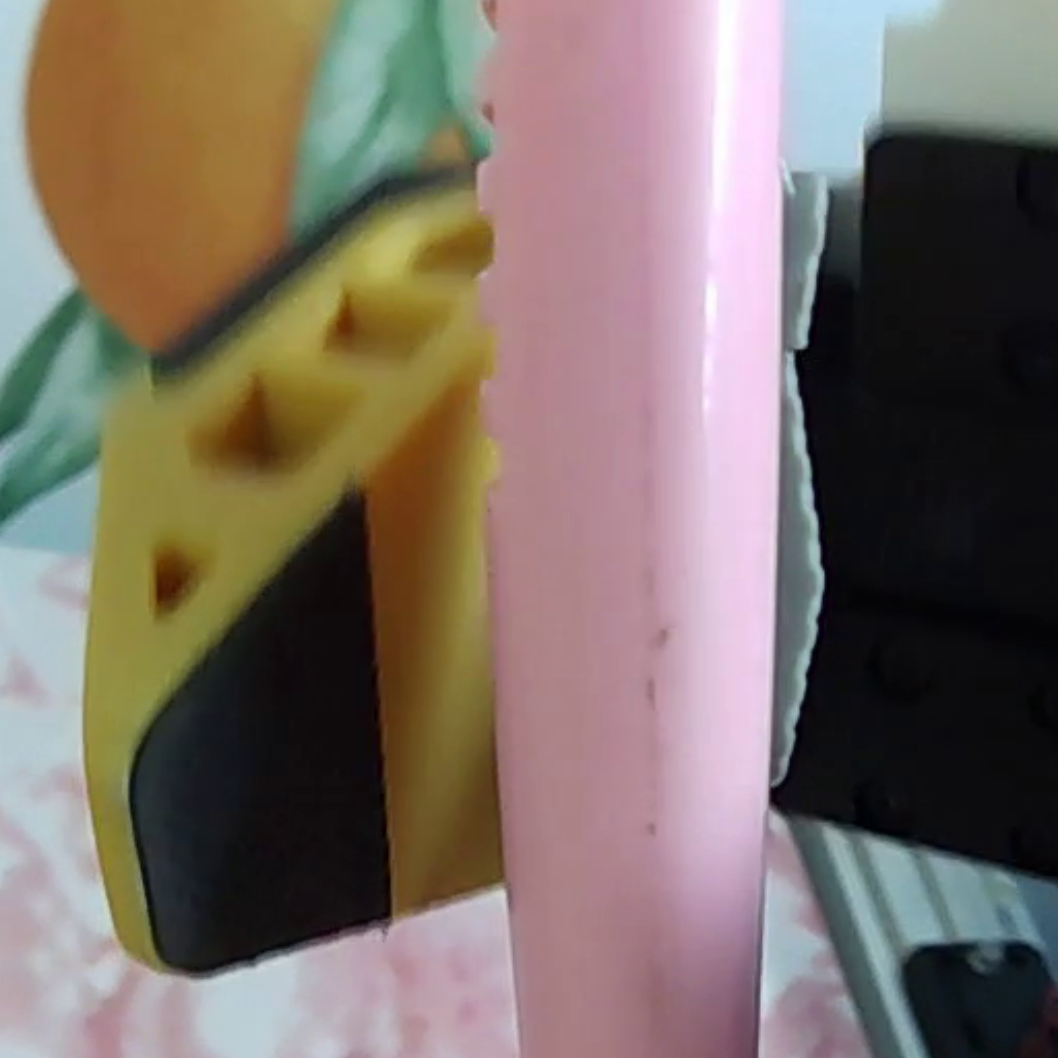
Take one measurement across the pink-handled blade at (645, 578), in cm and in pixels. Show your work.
True span: about 1.2 cm
Opposite edges: (492, 578), (773, 578)
Apparent span = 773 - 492 = 281 px
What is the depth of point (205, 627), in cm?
7.2
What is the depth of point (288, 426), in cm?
9.2
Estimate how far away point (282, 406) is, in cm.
9.2
